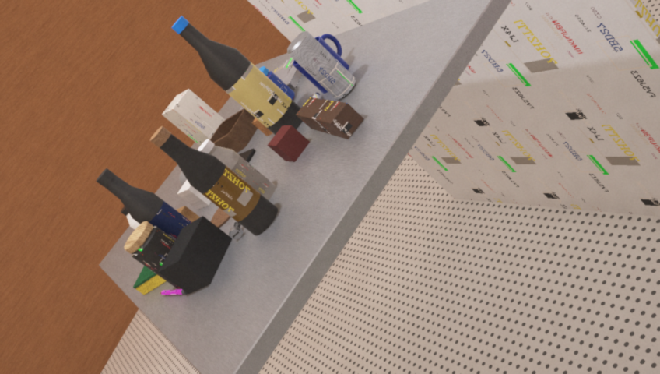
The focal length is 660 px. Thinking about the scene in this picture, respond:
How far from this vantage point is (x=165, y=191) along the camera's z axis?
1842mm

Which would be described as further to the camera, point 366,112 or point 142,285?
point 142,285

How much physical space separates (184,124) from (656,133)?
108.3 cm

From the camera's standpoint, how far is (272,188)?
1178 mm

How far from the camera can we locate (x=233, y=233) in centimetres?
114.6

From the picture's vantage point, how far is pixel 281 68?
5.491 ft

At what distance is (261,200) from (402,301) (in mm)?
1273

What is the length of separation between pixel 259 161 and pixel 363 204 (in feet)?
1.587

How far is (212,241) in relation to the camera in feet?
3.770

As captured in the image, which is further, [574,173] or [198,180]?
[574,173]

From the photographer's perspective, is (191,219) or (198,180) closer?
(198,180)

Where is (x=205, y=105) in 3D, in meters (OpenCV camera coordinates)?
(-0.310, -0.202, 1.647)

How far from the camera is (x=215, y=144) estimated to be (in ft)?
5.075

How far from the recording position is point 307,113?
1.184 m

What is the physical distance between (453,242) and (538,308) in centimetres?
51.5

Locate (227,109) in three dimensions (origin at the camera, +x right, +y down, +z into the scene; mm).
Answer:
(-298, -225, 1931)

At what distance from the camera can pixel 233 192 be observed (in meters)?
1.058
